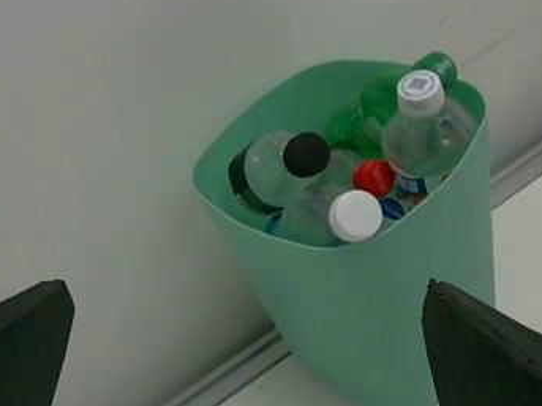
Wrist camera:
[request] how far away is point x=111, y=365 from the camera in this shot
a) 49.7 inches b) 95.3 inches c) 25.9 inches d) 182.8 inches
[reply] c)
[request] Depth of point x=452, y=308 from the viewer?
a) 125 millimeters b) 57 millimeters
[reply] a)
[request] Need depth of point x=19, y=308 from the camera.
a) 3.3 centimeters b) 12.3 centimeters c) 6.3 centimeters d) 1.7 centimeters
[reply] b)
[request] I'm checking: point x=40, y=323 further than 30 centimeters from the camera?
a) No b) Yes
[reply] a)
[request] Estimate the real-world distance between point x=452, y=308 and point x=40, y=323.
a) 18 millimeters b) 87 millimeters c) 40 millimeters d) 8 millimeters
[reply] b)
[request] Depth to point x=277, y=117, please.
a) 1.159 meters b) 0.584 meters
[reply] b)
